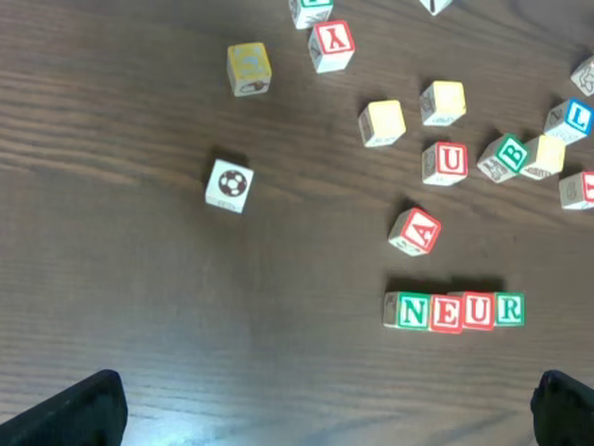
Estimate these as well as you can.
Operator: Would moving the patterned cube at pixel <444, 98> rightward in the camera view bring it horizontally closer to the yellow-faced cube at pixel <249, 67>?
Robot: no
Operator: Which way does the yellow-faced cube at pixel <249, 67> slide in the picture if it's pulled toward the patterned cube at pixel <444, 98>, right or left?
Robot: right
